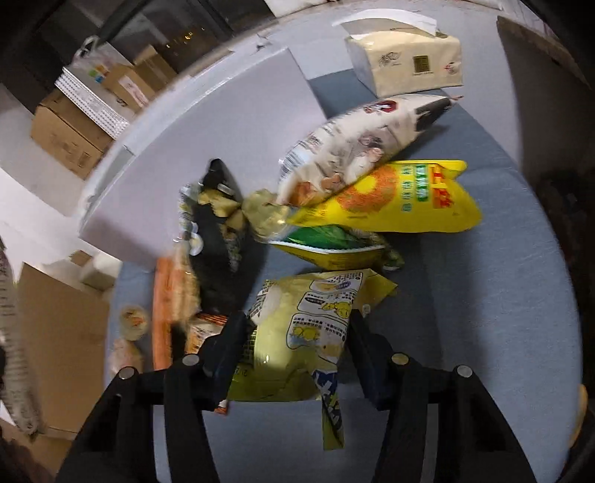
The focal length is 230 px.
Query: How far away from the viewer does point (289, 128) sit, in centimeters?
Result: 15.7 cm.
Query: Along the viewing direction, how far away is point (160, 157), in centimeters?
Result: 14.5 cm.
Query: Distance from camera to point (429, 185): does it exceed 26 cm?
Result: No.
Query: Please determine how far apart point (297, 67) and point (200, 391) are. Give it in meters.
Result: 0.183 m.
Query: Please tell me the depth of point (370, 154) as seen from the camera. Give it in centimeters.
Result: 13.7 cm.
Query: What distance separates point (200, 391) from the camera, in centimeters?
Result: 6.3 cm.
